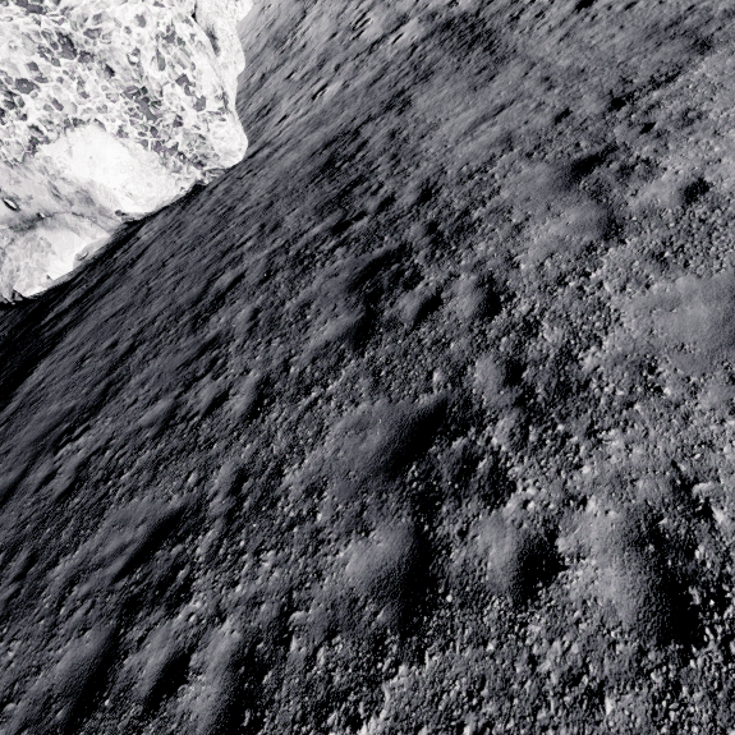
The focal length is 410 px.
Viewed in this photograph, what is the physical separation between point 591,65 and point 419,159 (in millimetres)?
4478

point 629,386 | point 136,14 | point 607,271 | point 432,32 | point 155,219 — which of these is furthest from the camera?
point 155,219

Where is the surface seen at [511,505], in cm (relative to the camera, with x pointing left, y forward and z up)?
(-148, 410, -141)

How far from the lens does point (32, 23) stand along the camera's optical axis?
12358mm

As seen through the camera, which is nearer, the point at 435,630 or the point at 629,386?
the point at 435,630

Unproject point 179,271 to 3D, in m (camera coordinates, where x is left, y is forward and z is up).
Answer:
(5.65, 12.60, 2.87)

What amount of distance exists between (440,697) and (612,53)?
42.9 ft

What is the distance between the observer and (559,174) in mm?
7475

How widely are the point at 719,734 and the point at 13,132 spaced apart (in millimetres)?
20088

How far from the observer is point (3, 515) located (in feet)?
26.9

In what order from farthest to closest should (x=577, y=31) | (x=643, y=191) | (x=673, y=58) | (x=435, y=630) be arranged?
(x=577, y=31), (x=673, y=58), (x=643, y=191), (x=435, y=630)

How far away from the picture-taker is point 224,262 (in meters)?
11.5

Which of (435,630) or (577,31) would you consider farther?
(577,31)

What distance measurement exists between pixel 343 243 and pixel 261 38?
85.4 feet

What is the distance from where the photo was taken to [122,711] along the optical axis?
4.47 metres

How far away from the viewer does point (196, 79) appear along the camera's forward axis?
14507mm

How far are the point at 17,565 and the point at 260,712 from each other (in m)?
5.72

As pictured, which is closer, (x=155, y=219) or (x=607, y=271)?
(x=607, y=271)

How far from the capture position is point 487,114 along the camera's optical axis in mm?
10304

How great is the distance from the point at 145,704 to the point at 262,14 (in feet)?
120

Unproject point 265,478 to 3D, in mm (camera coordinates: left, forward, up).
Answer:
(1433, 5776, -1575)

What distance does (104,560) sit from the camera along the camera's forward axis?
20.0ft

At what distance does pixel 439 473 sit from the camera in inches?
184
